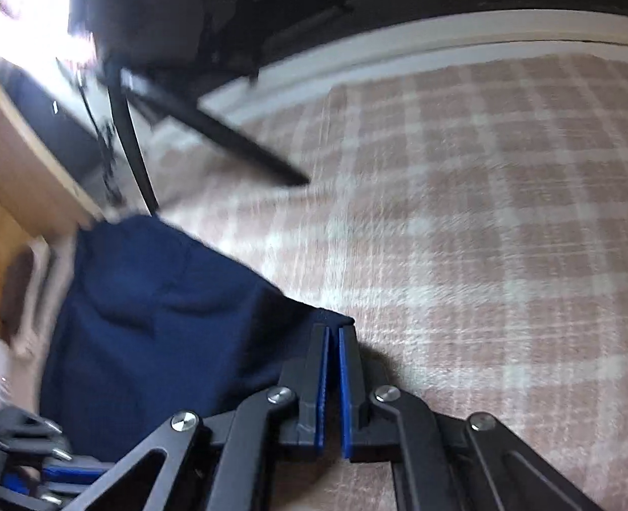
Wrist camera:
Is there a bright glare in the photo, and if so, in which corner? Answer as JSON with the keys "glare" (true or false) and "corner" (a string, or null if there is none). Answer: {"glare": true, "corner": "top left"}
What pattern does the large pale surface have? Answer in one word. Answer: Plaid
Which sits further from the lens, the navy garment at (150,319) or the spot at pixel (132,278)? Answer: the spot at pixel (132,278)
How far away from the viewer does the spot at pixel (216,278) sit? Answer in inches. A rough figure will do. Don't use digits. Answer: eight inches
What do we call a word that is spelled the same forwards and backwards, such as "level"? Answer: A word that reads the same in both directions is called a palindrome.
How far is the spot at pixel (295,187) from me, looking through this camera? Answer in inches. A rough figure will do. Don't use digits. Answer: eight inches
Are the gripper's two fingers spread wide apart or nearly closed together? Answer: The gripper's two fingers are nearly closed together, at the edge of the dark blue cloth.
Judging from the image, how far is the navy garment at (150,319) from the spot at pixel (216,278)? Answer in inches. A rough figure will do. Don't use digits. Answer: three inches
